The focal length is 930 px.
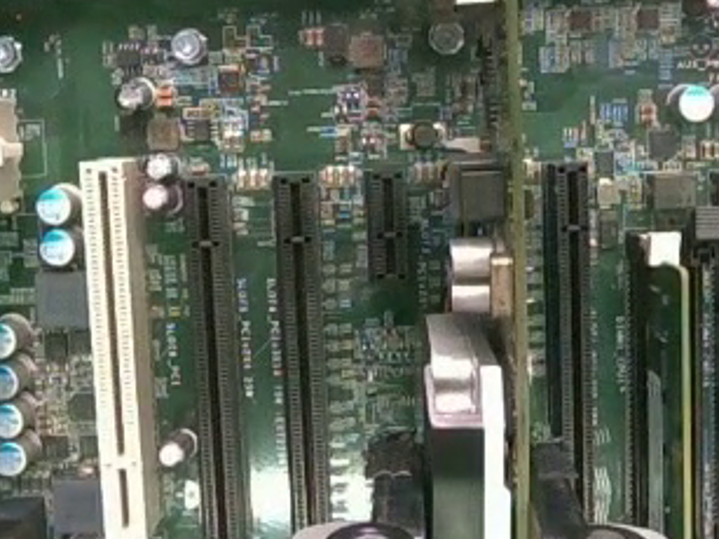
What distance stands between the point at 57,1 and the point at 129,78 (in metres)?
0.024

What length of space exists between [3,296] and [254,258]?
0.058 meters

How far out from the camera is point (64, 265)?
21.3cm

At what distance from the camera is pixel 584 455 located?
0.218 metres

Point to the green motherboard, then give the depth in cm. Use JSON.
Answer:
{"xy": [319, 85], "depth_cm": 21.0}

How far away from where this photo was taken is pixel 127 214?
0.204 m

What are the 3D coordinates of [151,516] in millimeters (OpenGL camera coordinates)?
(-47, -55, -217)

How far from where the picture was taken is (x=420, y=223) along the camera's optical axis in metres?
0.214

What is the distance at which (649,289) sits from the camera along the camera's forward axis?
7.92 inches

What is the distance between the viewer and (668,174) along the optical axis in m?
0.209

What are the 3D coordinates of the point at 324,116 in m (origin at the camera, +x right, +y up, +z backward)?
(-0.008, 0.035, -0.211)

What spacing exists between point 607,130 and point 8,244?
0.141 meters

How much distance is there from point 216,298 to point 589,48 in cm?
10.3

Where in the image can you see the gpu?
[469, 404]

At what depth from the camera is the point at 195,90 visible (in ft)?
0.691

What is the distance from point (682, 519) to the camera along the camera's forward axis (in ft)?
0.709
